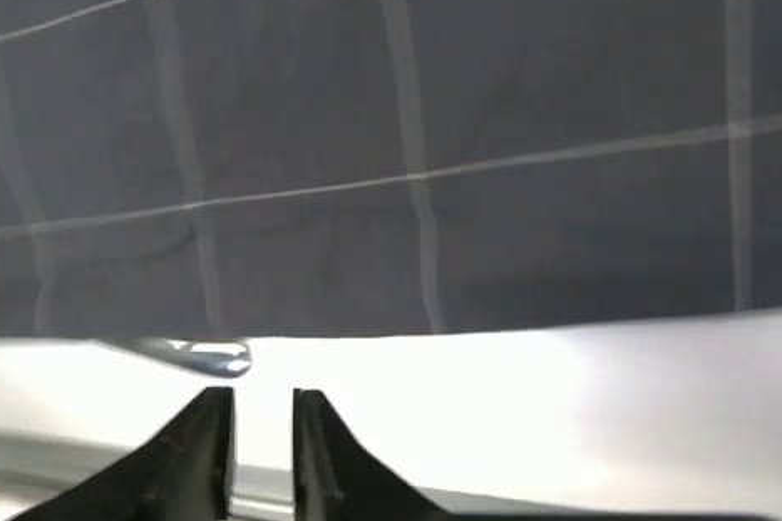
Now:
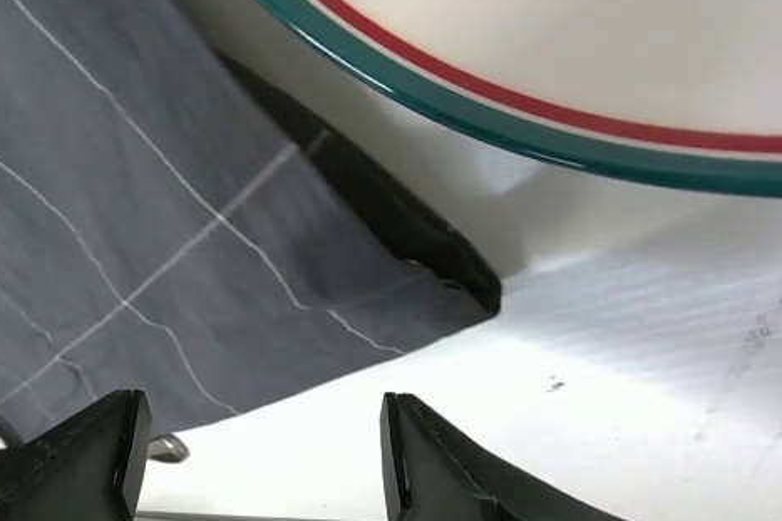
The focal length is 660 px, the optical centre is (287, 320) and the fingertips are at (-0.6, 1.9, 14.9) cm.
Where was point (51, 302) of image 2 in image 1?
[260, 142]
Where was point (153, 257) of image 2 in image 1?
[526, 141]
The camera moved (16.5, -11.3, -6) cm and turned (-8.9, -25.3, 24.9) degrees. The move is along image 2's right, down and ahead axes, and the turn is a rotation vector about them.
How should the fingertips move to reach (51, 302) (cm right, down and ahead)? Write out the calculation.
Match in image 1: (260, 142)
Lens distortion: small
With the camera's turn undone = (260, 142) rotated by (8.9, 25.3, -24.9) degrees = (454, -21)
Disparity in x = 454 − 51 = 403 px
Pixels from centre = 454 − 287 = 167 px
Depth = (focal length × move right − pixels from centre × move ahead) / disparity = (660 × 16.5 − 167 × (-6)) / 403 = (10890 − (-1002)) / 403 = 11892 / 403 = 29.5 cm
Right of the camera = (x − centre x) × depth / focal length = (51 − 287) × 29.5 / 660 = -10.5 cm
Down from the camera = (y − centre y) × depth / focal length = (302 − 320) × 29.5 / 660 = -0.8 cm
From the fingertips = (right, down, depth) − fingertips = (-10.5, -0.8, 29.5) − (-0.6, 1.9, 14.9) = (-9.9, -2.7, 14.6) cm
Is that point where the fingertips would close? no
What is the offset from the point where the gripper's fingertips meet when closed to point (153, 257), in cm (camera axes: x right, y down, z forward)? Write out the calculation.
Match in image 1: (526, 141)
Lens distortion: small
With the camera's turn undone = (526, 141) rotated by (8.9, 25.3, -24.9) degrees = (797, -245)
Disparity in x = 797 − 153 = 644 px
Pixels from centre = 797 − 287 = 510 px
Depth = (focal length × move right − pixels from centre × move ahead) / disparity = (660 × 16.5 − 510 × (-6)) / 644 = (10890 − (-3060)) / 644 = 13950 / 644 = 21.7 cm
Right of the camera = (x − centre x) × depth / focal length = (153 − 287) × 21.7 / 660 = -4.4 cm
Down from the camera = (y − centre y) × depth / focal length = (257 − 320) × 21.7 / 660 = -2.1 cm
From the fingertips = (right, down, depth) − fingertips = (-4.4, -2.1, 21.7) − (-0.6, 1.9, 14.9) = (-3.8, -4.0, 6.8) cm
Is that point where the fingertips would close? no
